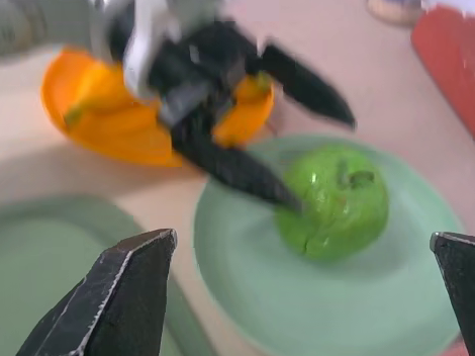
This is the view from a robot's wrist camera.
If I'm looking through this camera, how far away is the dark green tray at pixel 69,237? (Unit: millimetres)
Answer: ~248 mm
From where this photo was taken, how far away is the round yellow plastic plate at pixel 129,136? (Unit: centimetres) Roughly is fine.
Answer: ~31 cm
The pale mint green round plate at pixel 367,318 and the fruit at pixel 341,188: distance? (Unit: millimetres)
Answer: ~80 mm
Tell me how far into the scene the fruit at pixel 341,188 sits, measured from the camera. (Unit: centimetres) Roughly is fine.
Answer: ~23 cm
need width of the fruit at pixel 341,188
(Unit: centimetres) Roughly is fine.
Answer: ~7 cm
